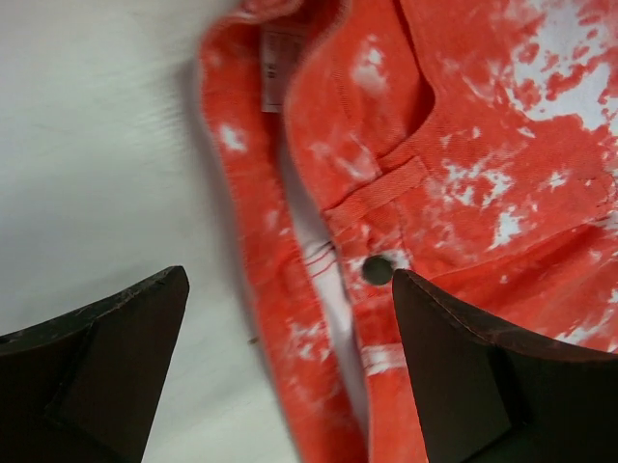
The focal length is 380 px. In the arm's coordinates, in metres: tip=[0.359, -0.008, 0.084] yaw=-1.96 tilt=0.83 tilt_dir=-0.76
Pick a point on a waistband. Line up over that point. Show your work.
Waistband: at (277, 251)
Where the gripper would land: (257, 256)
Error right in the picture ~ 0.011 m
Error up in the picture ~ 0.002 m
Picture right, in the arm's axes = (cos(yaw), sin(yaw)) = (cos(-1.96), sin(-1.96)) = (-0.379, -0.925)
Picture up, in the arm's axes = (-sin(yaw), cos(yaw)) = (0.925, -0.379)
Move = error right * picture right + error up * picture up = 0.011 * (-0.379, -0.925) + 0.002 * (0.925, -0.379) = (-0.002, -0.011) m
Target = tip + move = (0.359, -0.008) + (-0.002, -0.011) = (0.357, -0.019) m
Length of the move = sqrt((-0.002)**2 + (-0.011)**2) = 0.011 m
Lined up before moving (within 0.02 m)? 0.011 < 0.02, so yes
